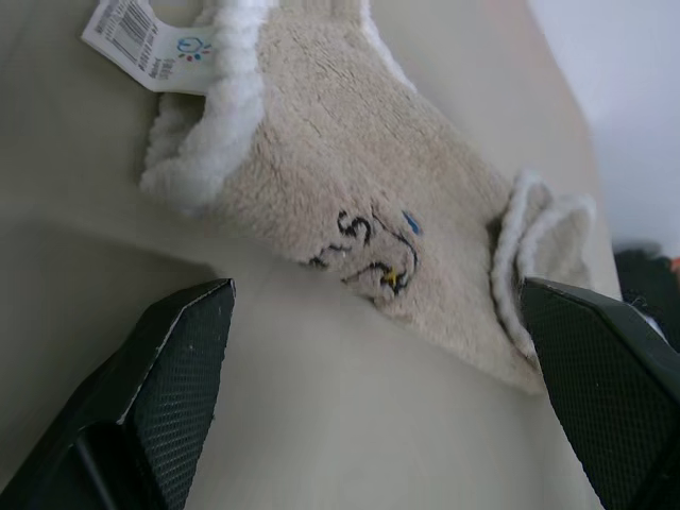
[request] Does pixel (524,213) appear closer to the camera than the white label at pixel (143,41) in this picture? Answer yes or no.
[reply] no
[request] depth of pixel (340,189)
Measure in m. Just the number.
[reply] 0.105
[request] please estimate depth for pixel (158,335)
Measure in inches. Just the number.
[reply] 2.6
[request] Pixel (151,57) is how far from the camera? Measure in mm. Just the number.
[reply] 96
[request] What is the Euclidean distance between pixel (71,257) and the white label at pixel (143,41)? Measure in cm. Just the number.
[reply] 5.4
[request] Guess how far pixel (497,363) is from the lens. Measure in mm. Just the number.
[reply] 193
